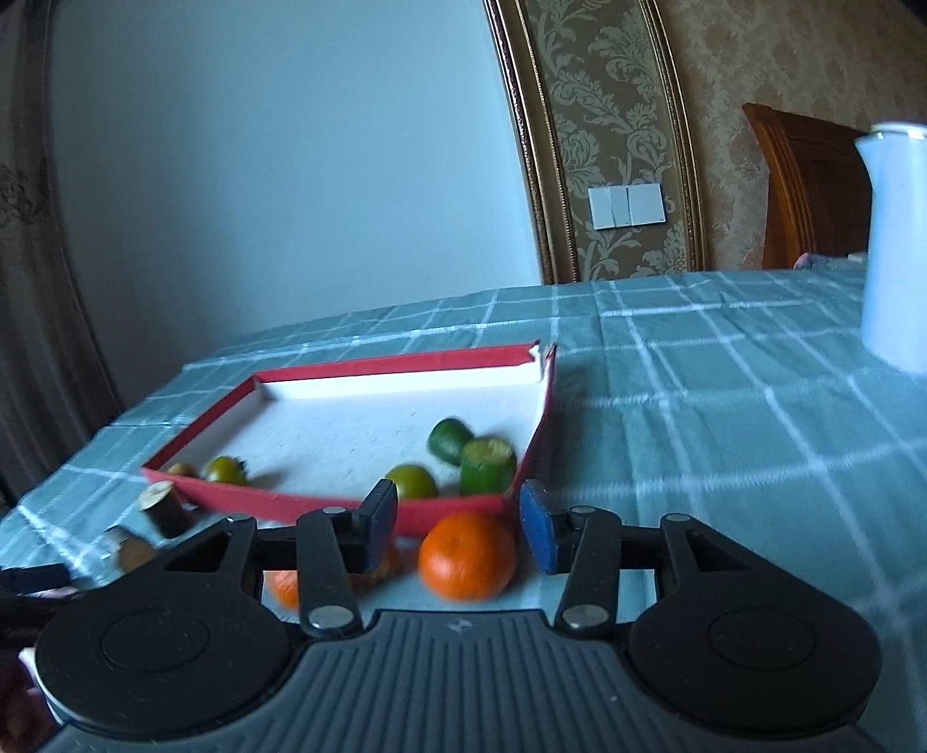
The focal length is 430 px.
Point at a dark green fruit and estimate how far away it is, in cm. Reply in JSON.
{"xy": [449, 438], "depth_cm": 28.0}
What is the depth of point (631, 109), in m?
0.741
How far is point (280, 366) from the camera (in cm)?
58.6
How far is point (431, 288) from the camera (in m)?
0.963
